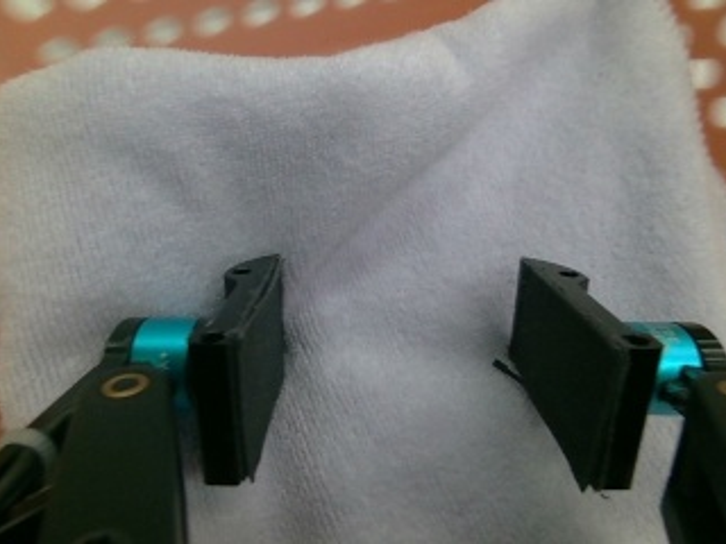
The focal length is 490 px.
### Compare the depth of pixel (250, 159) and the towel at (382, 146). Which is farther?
The towel at (382, 146) is further.

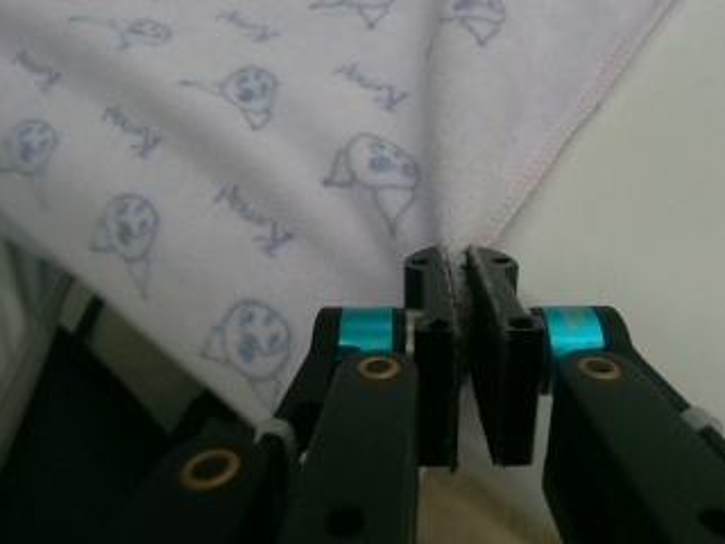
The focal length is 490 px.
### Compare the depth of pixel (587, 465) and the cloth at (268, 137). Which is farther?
The cloth at (268, 137) is further.

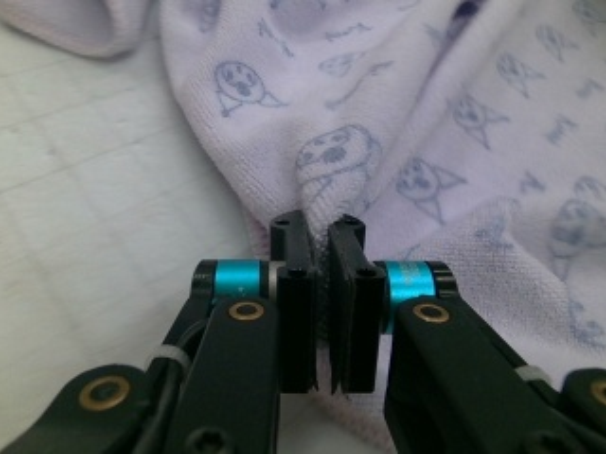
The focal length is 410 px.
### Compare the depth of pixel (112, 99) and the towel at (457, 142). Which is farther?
The towel at (457, 142) is further.

